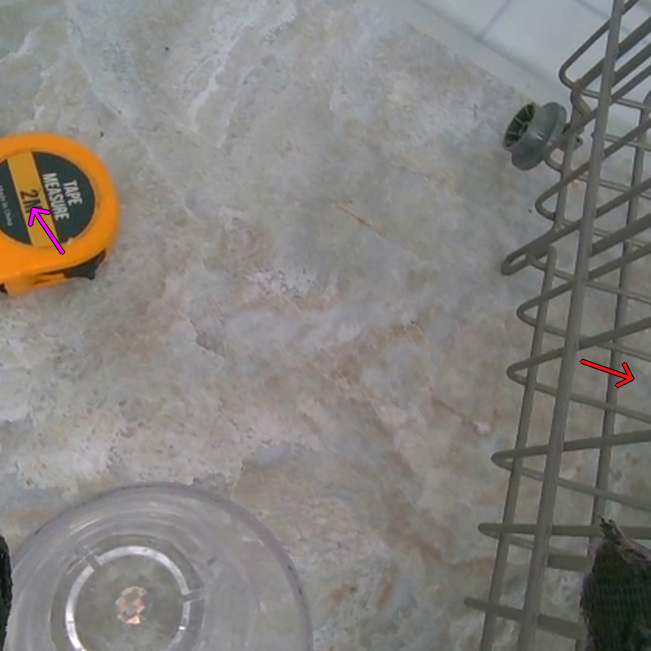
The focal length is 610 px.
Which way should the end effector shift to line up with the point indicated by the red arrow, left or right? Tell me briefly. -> From what I can see, right.
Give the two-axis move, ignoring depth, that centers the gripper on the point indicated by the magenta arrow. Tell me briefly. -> The move is 10.2 cm left and 1.9 cm up.
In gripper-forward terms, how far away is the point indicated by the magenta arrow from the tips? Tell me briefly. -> 16.5 cm.
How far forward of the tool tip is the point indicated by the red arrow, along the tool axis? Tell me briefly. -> Still 22.4 cm.
